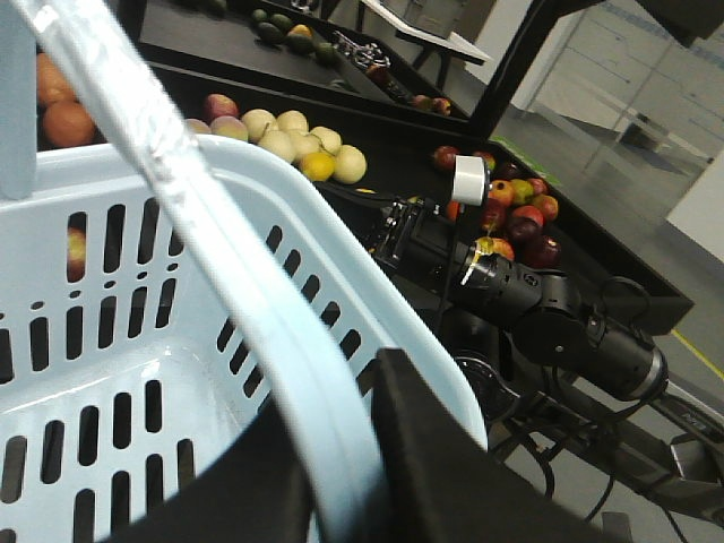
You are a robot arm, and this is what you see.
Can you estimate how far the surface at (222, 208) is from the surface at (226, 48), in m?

1.645 m

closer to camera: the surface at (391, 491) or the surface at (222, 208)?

the surface at (391, 491)

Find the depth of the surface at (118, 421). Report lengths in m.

0.318 m

